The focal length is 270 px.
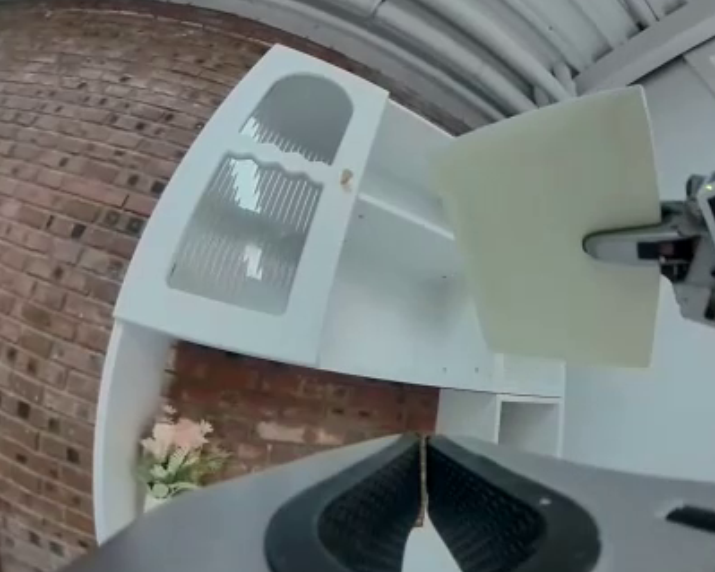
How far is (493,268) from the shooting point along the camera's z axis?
1.059 ft

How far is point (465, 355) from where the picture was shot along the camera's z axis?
64.4 cm

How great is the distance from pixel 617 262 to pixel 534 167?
132 millimetres

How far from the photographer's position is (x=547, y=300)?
290 millimetres

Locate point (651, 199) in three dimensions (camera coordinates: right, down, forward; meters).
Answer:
(0.264, -0.090, 0.154)

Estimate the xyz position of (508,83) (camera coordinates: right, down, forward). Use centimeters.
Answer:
(63.1, -96.1, 96.5)

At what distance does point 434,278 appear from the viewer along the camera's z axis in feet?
2.646

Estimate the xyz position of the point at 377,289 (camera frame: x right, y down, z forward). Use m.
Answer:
(0.054, 0.010, 0.753)

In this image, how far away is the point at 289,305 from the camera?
0.416m

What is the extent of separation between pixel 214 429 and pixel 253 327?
40.7cm

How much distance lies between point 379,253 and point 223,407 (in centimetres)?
55.7

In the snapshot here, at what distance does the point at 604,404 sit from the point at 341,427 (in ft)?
3.188

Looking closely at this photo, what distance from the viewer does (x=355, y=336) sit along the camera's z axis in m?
0.700

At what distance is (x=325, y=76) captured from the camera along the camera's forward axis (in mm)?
565

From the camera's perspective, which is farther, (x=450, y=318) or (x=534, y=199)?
(x=450, y=318)

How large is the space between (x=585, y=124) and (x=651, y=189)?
89 millimetres

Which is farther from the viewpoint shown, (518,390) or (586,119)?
(518,390)

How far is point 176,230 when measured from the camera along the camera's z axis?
0.395 metres

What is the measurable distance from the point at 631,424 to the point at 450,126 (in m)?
1.561

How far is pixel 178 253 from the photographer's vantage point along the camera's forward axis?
391 mm

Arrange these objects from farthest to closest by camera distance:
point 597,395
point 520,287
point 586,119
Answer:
point 597,395 > point 520,287 > point 586,119

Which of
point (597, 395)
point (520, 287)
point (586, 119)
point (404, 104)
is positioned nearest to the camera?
point (586, 119)

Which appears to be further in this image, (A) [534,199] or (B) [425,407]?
(B) [425,407]
